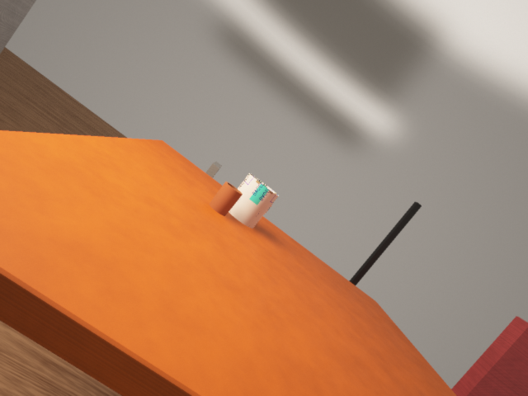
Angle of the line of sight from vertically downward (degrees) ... 85 degrees
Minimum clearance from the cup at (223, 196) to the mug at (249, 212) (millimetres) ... 45 mm
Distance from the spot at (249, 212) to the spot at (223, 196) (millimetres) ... 107 mm
